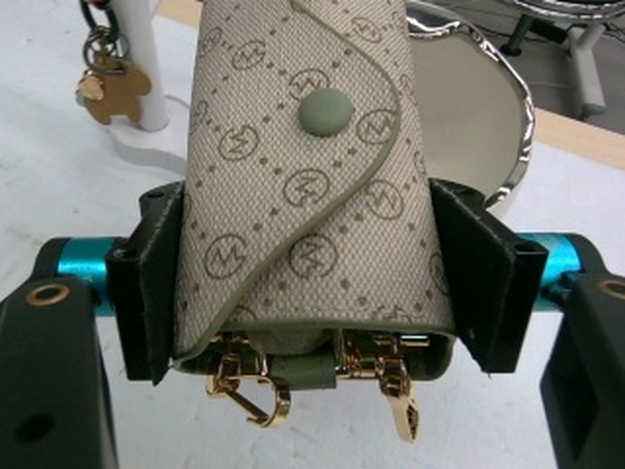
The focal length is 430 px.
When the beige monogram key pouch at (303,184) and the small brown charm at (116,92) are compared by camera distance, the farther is the small brown charm.
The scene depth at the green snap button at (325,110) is 9 cm.
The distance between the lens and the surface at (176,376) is 20 cm.
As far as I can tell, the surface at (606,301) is 7 cm from the camera.
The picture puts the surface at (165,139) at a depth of 27 cm.
